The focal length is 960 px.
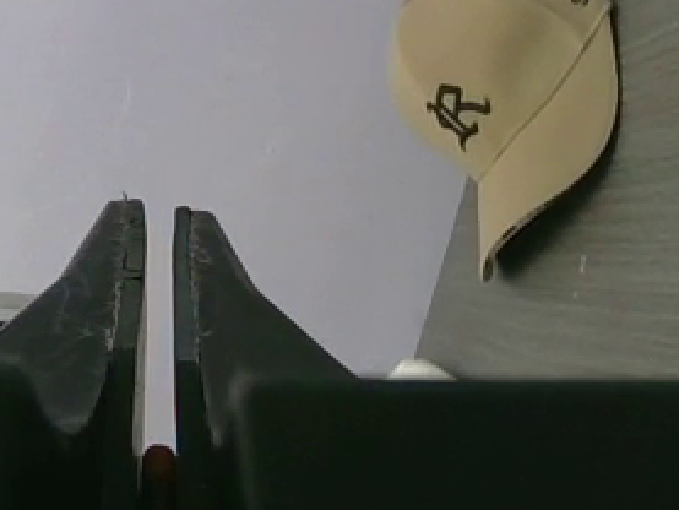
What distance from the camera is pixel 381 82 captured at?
87.5 cm

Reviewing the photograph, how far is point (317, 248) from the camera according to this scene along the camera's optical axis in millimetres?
864

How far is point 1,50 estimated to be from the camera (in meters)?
0.802

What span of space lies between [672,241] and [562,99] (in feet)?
0.515

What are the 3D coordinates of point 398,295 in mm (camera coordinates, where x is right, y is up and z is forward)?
(49, -33, 877)

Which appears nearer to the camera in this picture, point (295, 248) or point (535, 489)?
point (535, 489)

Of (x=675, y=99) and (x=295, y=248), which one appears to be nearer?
(x=675, y=99)

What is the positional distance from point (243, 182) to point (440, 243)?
182 mm

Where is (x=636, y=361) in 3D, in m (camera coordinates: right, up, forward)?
(0.141, -0.049, 0.504)

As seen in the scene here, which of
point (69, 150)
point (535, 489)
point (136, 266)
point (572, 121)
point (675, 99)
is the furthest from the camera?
point (69, 150)

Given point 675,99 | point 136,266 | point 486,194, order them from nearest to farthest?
point 136,266
point 675,99
point 486,194

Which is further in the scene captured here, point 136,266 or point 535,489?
point 136,266

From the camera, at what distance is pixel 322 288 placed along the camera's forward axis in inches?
34.05

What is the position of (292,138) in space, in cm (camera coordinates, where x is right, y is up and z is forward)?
(-4.2, 10.4, 85.9)

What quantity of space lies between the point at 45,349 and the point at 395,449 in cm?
6.0

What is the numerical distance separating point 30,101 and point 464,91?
0.384 m

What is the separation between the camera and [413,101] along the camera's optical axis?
69.6 centimetres

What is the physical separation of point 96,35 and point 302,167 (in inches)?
8.62

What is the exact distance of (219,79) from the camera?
2.771 ft

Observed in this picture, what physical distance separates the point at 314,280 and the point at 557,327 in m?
0.308

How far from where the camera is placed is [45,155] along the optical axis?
0.812 m

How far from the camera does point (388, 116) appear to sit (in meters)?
0.876

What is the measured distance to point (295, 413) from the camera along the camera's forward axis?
4.2cm
